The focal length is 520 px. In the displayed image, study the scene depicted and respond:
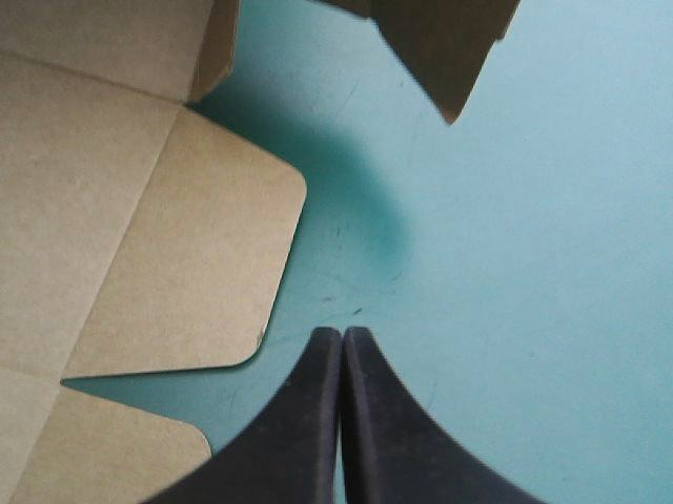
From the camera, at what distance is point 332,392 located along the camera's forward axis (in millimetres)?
90

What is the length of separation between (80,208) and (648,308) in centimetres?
33.6

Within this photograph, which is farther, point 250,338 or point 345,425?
point 250,338

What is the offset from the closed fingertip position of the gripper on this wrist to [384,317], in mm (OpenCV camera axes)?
(26, 18, 169)

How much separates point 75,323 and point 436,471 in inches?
10.16

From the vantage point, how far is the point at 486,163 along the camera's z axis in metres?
0.351

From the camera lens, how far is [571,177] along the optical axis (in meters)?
0.350

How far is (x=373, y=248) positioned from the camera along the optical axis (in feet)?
1.028

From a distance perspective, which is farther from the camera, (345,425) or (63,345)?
(63,345)

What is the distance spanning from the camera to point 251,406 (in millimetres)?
266

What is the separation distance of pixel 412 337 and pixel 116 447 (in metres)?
0.159

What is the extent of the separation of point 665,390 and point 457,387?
0.114 meters

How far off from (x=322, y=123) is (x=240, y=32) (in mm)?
108

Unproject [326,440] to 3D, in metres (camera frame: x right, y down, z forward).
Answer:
(-0.001, 0.030, 0.074)

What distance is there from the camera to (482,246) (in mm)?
319

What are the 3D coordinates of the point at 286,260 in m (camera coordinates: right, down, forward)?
(-0.028, 0.019, 0.299)

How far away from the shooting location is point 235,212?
1.018 ft

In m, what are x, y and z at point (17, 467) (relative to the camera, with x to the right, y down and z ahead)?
(-0.147, 0.111, 0.242)

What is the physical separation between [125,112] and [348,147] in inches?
5.79

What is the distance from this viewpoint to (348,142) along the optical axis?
13.91 inches

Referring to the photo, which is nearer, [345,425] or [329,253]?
[345,425]

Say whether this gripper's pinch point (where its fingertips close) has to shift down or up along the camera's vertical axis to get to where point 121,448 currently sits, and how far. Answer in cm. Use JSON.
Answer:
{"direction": "down", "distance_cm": 7.5}

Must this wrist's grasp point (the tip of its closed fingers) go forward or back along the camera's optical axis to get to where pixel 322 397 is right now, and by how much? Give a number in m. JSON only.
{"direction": "back", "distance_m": 0.036}

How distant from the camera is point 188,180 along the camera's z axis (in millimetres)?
319

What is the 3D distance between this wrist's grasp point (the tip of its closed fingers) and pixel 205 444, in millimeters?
167
